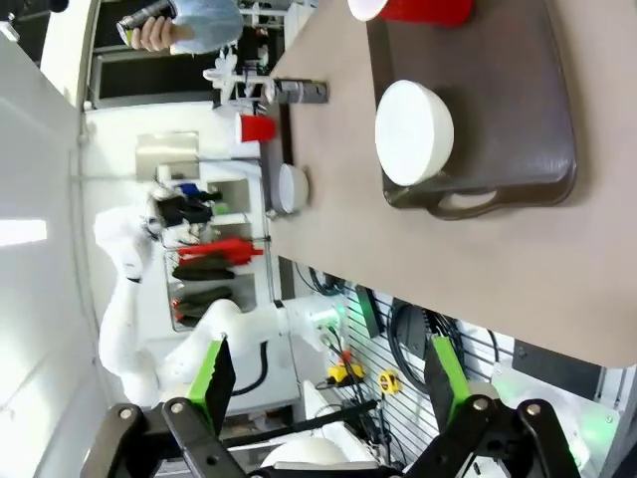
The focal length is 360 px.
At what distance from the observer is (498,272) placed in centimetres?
34.1

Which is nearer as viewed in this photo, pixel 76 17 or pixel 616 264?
pixel 616 264

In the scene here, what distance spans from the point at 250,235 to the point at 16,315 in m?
2.92

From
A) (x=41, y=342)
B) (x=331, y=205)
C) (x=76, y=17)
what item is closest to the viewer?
(x=331, y=205)

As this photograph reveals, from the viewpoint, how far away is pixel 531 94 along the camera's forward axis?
265 mm

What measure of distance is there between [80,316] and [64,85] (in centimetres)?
271.2

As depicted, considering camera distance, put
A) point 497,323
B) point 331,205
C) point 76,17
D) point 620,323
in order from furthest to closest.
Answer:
point 76,17 > point 331,205 > point 497,323 > point 620,323

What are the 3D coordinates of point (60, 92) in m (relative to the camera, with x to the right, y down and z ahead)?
(-3.102, -1.824, 3.170)

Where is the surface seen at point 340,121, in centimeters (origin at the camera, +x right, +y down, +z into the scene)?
(3.2, -23.2, 64.3)

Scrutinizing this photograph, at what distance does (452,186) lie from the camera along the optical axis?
1.276 ft

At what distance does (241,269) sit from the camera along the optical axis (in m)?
4.44

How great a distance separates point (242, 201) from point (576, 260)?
435.8 cm

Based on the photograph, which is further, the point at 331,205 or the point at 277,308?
the point at 277,308

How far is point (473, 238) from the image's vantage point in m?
0.37

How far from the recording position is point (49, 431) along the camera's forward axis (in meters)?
2.17

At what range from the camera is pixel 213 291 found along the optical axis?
4.21 m

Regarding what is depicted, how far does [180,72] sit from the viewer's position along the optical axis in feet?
13.29

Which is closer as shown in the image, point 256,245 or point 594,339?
point 594,339

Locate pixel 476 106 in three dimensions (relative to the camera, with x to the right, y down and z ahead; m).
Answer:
(0.158, -0.146, 0.333)

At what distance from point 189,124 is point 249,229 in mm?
1537

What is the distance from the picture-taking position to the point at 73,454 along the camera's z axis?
243.7 cm

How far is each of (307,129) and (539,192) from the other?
2.075 feet

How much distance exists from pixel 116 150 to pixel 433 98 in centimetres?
450.3
